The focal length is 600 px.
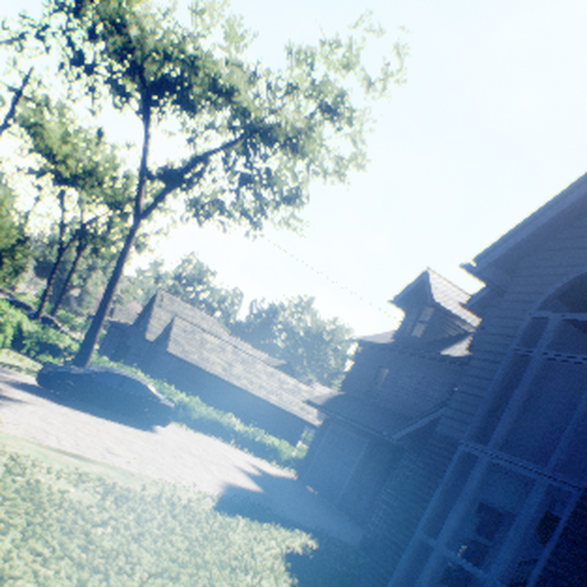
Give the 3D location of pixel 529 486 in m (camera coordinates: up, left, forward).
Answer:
(-4.04, -4.83, 12.25)

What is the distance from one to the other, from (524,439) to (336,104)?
72.4ft

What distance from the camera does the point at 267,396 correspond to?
38.8 m

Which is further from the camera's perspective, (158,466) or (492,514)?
(158,466)

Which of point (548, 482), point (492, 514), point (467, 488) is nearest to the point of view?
point (548, 482)

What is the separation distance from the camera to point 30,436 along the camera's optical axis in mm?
13618

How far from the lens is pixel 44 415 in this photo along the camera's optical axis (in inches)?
647

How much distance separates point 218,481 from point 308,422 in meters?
23.2

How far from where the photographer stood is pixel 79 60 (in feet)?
92.2

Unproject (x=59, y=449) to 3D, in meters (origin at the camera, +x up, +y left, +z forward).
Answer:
(-3.80, 5.72, 13.75)

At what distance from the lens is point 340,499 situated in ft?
75.3

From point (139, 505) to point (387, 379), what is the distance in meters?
14.7

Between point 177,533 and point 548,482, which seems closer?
point 548,482

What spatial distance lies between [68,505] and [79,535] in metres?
1.21

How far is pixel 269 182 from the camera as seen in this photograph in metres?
27.4

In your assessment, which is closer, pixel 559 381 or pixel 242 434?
pixel 559 381

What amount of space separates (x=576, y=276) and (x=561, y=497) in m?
5.25

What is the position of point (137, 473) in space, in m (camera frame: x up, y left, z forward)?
(-4.53, 3.92, 14.24)

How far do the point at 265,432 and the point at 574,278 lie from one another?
1207 inches

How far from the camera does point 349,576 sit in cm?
1186

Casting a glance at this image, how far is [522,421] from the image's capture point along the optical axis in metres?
12.1

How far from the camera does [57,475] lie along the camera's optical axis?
37.1 ft

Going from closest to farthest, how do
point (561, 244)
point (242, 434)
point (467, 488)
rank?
point (467, 488)
point (561, 244)
point (242, 434)
